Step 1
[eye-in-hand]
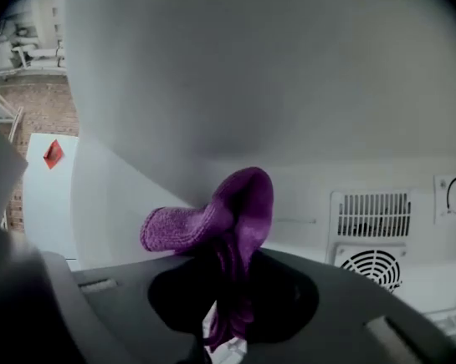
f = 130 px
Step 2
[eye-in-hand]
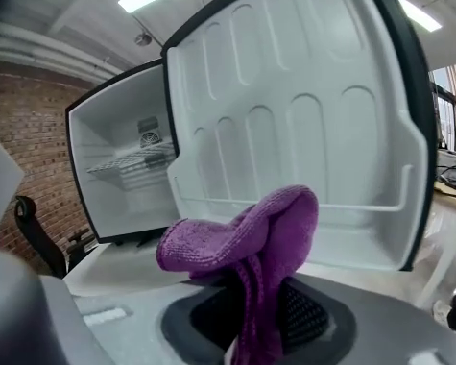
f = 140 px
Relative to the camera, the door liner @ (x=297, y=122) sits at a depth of 141 mm.
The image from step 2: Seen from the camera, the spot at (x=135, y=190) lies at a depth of 585 mm.
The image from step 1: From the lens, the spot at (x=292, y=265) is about 59 mm away.
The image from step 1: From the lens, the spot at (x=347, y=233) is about 95 mm away.
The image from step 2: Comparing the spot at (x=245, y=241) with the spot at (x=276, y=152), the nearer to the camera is the spot at (x=245, y=241).
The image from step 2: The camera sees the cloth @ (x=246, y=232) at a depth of 78 mm.
